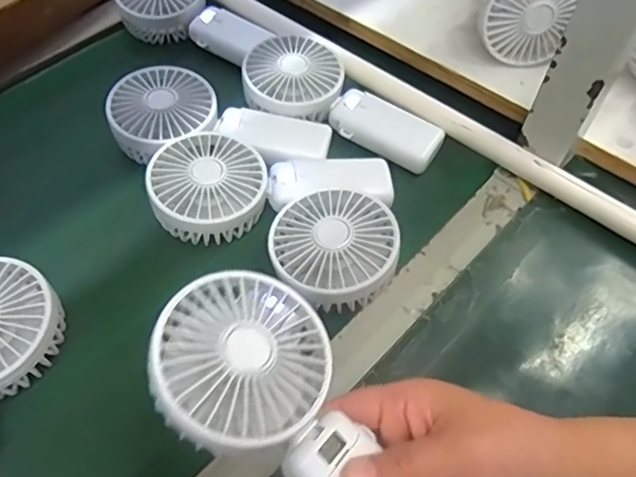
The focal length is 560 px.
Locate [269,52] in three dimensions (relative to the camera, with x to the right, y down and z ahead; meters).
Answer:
(-0.043, -0.162, 0.485)

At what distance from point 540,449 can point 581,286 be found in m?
0.176

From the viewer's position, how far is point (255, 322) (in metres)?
0.276

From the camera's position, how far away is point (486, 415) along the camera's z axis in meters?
0.263

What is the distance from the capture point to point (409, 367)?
1.171ft

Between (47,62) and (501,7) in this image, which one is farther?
(47,62)

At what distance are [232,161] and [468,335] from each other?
20.9 centimetres

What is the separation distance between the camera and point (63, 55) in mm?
537

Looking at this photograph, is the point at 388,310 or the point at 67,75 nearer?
the point at 388,310

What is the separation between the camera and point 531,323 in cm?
37.5

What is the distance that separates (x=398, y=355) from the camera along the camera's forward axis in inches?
14.22

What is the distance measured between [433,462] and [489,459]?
0.026 meters

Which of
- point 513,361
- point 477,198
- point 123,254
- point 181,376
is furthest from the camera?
point 477,198

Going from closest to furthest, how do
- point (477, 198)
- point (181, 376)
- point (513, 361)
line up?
point (181, 376)
point (513, 361)
point (477, 198)

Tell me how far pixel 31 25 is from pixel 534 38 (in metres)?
0.460

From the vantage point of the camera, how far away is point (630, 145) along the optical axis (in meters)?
0.448

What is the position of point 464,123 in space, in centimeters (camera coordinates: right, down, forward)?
(12.0, -9.4, 46.3)

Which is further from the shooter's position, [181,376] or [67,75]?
[67,75]

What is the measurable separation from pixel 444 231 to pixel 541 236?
2.76 inches

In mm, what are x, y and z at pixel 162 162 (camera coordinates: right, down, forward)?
(-116, -57, 410)

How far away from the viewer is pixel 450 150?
0.472 meters

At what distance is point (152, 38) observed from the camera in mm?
555

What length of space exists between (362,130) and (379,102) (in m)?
0.033
